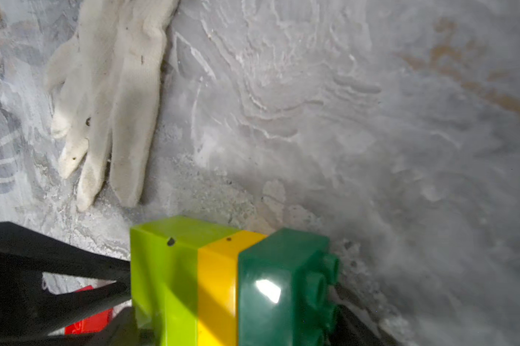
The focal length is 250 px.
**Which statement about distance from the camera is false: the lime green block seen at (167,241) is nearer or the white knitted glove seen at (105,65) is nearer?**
The white knitted glove is nearer

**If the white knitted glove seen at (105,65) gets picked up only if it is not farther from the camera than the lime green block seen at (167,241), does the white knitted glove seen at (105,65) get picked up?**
No

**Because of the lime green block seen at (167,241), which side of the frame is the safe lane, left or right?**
Right

